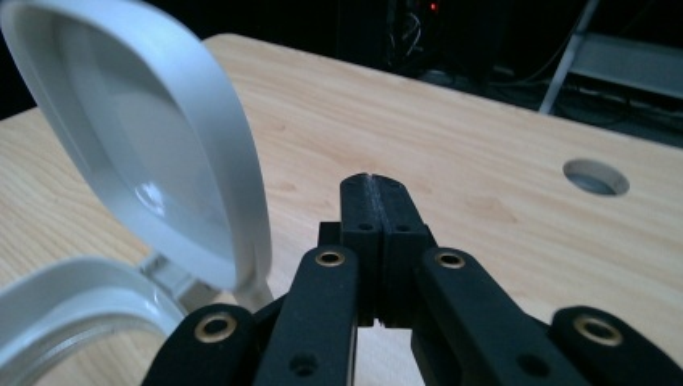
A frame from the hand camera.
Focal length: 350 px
Next, the distance between the spot at (152, 351) and the spot at (477, 89).
A. 152.7 centimetres
B. 323.0 centimetres
C. 72.1 centimetres
D. 683.5 centimetres
A. 152.7 centimetres
Next, the distance between the spot at (624, 185) and the spot at (466, 201).
A. 13.8 centimetres
B. 6.3 centimetres
C. 2.9 centimetres
A. 13.8 centimetres
Next, the distance between the spot at (638, 63) and the spot at (498, 271).
A. 657.8 centimetres
B. 303.6 centimetres
C. 140.1 centimetres
D. 64.7 centimetres
C. 140.1 centimetres
What depth does the camera see the spot at (477, 89) at?
A. 31.7 centimetres
B. 146.2 centimetres
C. 68.1 centimetres
B. 146.2 centimetres
What depth does the camera see the spot at (638, 63) at?
A. 117.9 centimetres
B. 168.1 centimetres
A. 117.9 centimetres
